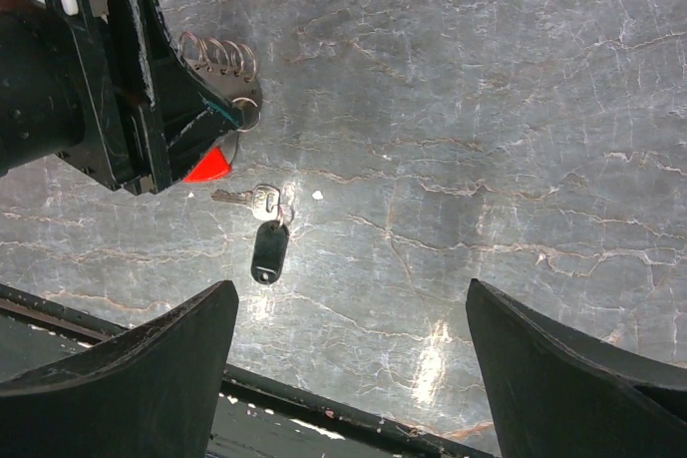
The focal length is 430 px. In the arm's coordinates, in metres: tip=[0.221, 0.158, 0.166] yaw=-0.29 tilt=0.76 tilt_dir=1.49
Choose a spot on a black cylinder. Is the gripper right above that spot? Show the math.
Black cylinder: at (10, 120)
Going straight down, the gripper lands at: (395, 234)
Offset right in the image ≈ -0.128 m
Offset up in the image ≈ 0.061 m
Image right, in the arm's axes = (cos(yaw), sin(yaw)) = (cos(-0.29), sin(-0.29)) = (0.958, -0.286)
Image up, in the arm's axes = (-sin(yaw), cos(yaw)) = (0.286, 0.958)
Move = offset right × image right + offset up × image up = -0.128 × (0.958, -0.286) + 0.061 × (0.286, 0.958) = (-0.105, 0.095) m
Goal = tip + move = (0.221, 0.158) + (-0.105, 0.095) = (0.116, 0.253) m
Distance to move = √((-0.105)² + 0.095²) = 0.142 m
Lined up (within 0.02 m)? 0.142 ≥ 0.02, so no
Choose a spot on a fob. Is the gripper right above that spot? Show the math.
Fob: at (271, 238)
Going straight down, the gripper lands at: (395, 234)
Offset right in the image ≈ -0.090 m
Offset up in the image ≈ -0.005 m
Image right, in the arm's axes = (cos(yaw), sin(yaw)) = (cos(-0.29), sin(-0.29)) = (0.958, -0.286)
Image up, in the arm's axes = (-sin(yaw), cos(yaw)) = (0.286, 0.958)
Move = offset right × image right + offset up × image up = -0.090 × (0.958, -0.286) + (-0.005) × (0.286, 0.958) = (-0.088, 0.021) m
Goal = tip + move = (0.221, 0.158) + (-0.088, 0.021) = (0.133, 0.179) m
Distance to move = √((-0.088)² + 0.021²) = 0.090 m
Lined up (within 0.02 m)? 0.090 ≥ 0.02, so no
